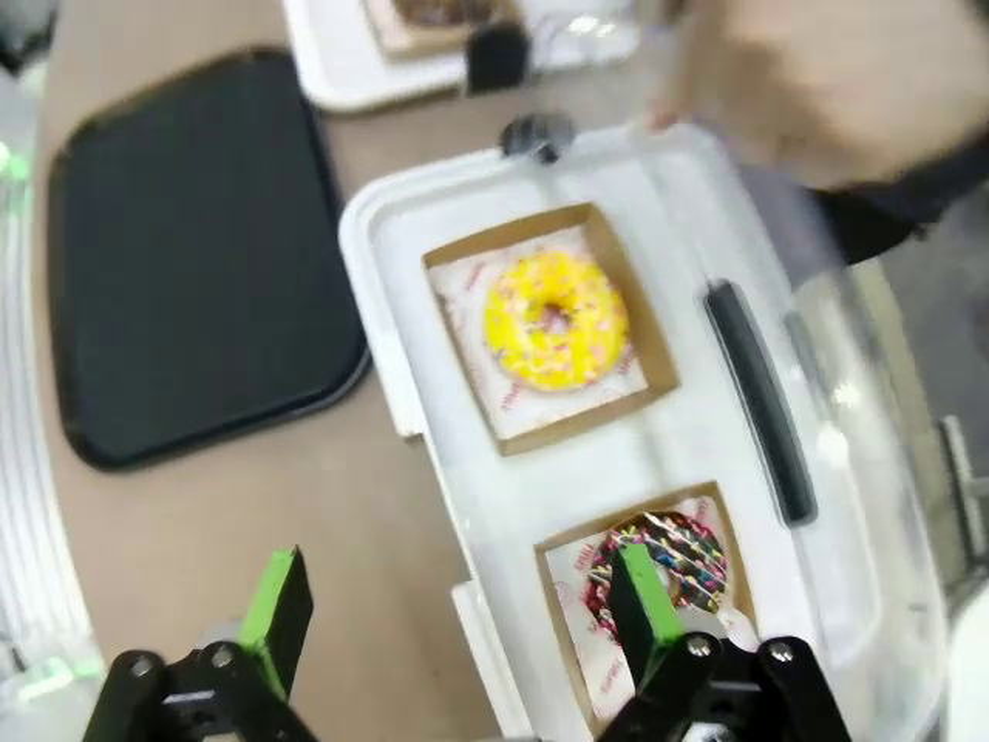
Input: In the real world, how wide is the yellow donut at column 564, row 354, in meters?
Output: About 0.090 m
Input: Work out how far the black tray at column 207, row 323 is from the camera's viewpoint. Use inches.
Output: About 14.6 in
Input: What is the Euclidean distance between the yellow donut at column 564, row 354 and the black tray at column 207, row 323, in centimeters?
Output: About 25.7 cm
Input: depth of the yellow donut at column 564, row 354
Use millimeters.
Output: About 346 mm
